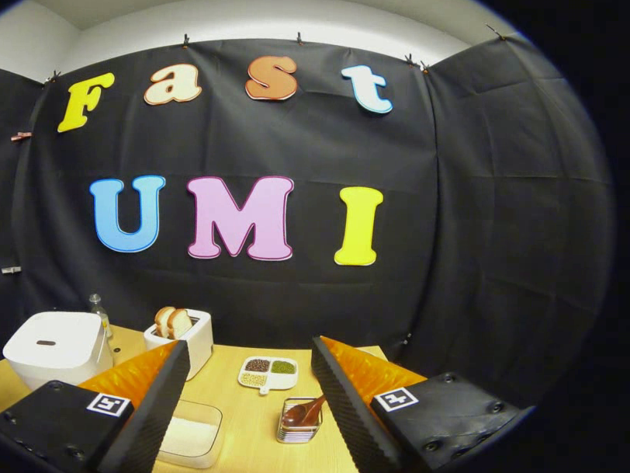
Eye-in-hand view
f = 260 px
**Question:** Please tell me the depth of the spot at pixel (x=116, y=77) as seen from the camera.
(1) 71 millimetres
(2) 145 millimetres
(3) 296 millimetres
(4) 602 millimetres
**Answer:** 4

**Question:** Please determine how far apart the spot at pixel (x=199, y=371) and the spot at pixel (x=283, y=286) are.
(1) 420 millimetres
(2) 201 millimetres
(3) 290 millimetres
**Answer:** 1

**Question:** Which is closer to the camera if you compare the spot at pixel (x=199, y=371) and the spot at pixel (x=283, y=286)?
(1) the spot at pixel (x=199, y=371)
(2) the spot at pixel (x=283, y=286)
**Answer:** 1

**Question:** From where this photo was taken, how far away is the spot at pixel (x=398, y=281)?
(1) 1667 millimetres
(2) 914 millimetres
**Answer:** 2

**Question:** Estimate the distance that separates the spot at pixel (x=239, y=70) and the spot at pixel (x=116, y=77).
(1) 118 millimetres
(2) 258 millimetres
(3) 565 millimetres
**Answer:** 3

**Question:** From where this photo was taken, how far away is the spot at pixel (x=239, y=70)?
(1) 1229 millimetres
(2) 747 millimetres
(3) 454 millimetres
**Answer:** 2

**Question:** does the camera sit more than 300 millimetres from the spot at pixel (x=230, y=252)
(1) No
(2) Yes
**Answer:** 2

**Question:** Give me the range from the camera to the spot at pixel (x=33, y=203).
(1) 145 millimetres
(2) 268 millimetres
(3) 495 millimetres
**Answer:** 3

